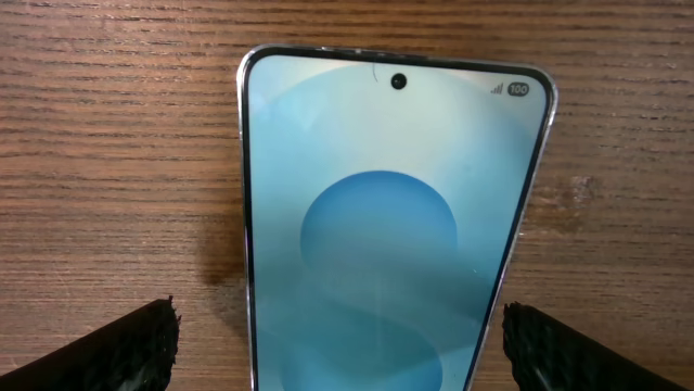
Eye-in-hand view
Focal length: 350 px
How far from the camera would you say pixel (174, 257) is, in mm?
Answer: approx. 103 millimeters
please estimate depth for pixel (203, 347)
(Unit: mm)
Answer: approx. 117 millimeters
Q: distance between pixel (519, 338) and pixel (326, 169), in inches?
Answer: approx. 2.7 inches
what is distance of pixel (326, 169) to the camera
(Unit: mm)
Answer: approx. 85 millimeters
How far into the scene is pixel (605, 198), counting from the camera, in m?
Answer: approx. 0.096 meters
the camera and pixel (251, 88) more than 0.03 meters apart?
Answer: yep
